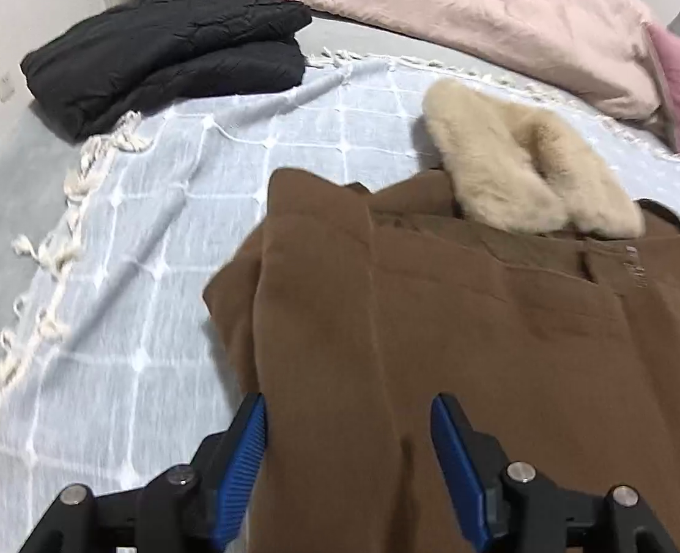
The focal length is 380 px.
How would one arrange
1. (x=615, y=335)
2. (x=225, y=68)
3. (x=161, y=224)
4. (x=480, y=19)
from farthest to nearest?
(x=480, y=19), (x=225, y=68), (x=161, y=224), (x=615, y=335)

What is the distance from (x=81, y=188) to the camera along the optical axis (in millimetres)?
253

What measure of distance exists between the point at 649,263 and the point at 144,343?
39.2 cm

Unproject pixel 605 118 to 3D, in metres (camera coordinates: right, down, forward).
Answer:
(0.503, -0.319, 0.547)

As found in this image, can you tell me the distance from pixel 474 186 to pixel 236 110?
0.21 metres

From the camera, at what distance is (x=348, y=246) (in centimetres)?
18.1

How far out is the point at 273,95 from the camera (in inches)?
13.17

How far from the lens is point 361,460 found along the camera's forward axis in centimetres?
11.7

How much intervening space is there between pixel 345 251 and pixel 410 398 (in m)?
0.07

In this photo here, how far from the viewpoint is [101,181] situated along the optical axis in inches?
10.15

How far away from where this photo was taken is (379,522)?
0.347 feet

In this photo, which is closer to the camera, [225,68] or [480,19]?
[225,68]

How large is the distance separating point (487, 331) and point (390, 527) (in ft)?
0.35

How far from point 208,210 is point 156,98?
6.51 inches

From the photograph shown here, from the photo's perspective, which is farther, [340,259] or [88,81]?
[88,81]

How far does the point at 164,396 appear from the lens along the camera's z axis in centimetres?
18.4

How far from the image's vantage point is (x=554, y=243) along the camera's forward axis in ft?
0.80

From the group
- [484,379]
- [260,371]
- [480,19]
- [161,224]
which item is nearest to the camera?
[260,371]

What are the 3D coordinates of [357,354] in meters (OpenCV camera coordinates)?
(0.007, 0.030, 0.143)

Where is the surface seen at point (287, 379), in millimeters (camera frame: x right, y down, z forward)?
(-19, 36, 128)

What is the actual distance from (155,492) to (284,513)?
0.171 ft

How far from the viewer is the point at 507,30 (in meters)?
0.55
